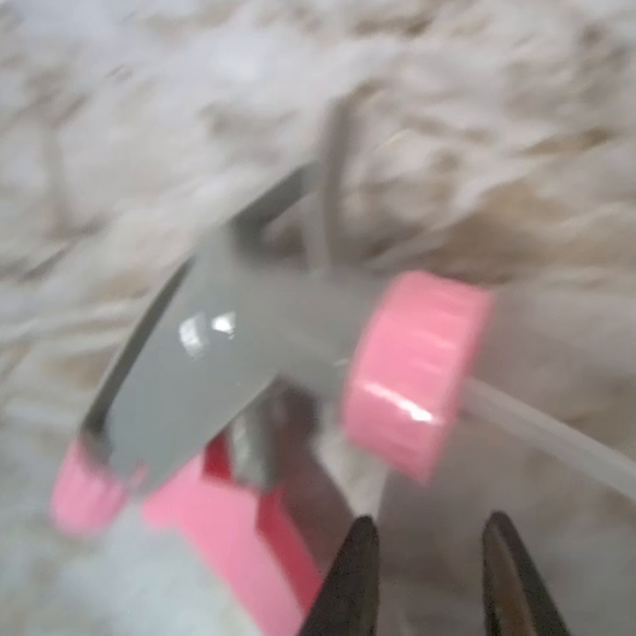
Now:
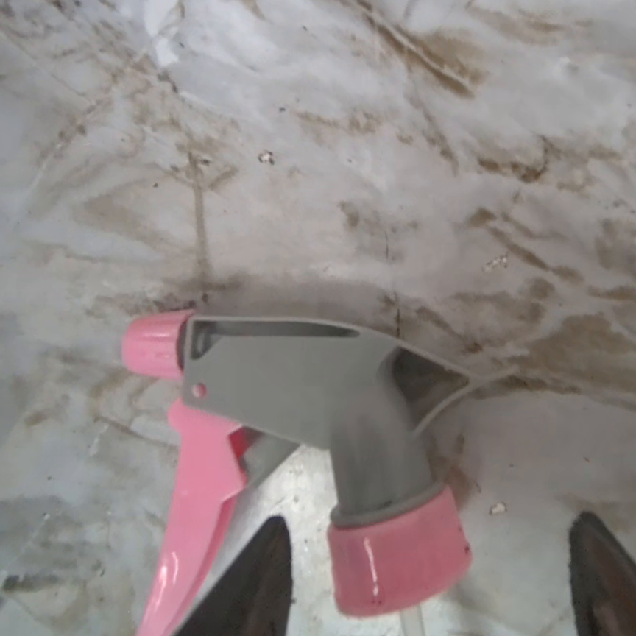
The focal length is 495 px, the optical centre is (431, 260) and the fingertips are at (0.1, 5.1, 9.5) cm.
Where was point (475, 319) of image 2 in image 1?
[374, 214]
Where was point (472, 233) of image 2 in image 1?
[357, 112]
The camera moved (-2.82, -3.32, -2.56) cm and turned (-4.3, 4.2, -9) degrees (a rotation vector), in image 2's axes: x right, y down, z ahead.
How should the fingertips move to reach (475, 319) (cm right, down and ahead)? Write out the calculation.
Same point in image 1: (374, 214)
Lens distortion: small
With the camera's turn undone = (374, 214) rotated by (4.3, -4.2, 9) degrees = (347, 164)
Shift in y = 164 - 319 = -155 px
Pixels from centre = 164 - 260 = -96 px
Depth = (focal length * move down - pixels from centre * move ahead) / shift = (495 * (-3.32) - (-96) * (-2.56)) / (-155) = (-1643.4 - 245.76) / (-155) = -1889.16 / (-155) = 12.2 cm
Right of the camera = (x - centre x) * depth / focal length = (475 - 431) * 12.2 / 495 = 1.1 cm
Down from the camera = (y - centre y) * depth / focal length = (319 - 260) * 12.2 / 495 = 1.5 cm
Offset = (right, down, depth) - fingertips = (1.1, 1.5, 12.2) - (0.1, 5.1, 9.5) = (1.0, -3.6, 2.7) cm
If I closed now, would that point be between the fingertips? no
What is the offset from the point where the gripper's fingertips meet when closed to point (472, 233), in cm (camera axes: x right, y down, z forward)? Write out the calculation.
Same point in image 1: (357, 112)
Lens distortion: small
With the camera's turn undone = (357, 112) rotated by (4.3, -4.2, 9) degrees = (345, 55)
Shift in y = 55 - 233 = -178 px
Pixels from centre = 55 - 260 = -205 px
Depth = (focal length * move down - pixels from centre * move ahead) / shift = (495 * (-3.32) - (-205) * (-2.56)) / (-178) = (-1643.4 - 524.8) / (-178) = -2168.2 / (-178) = 12.2 cm
Right of the camera = (x - centre x) * depth / focal length = (472 - 431) * 12.2 / 495 = 1.0 cm
Down from the camera = (y - centre y) * depth / focal length = (233 - 260) * 12.2 / 495 = -0.7 cm
Offset = (right, down, depth) - fingertips = (1.0, -0.7, 12.2) - (0.1, 5.1, 9.5) = (0.9, -5.8, 2.7) cm
If I closed now, would that point be between the fingertips? no
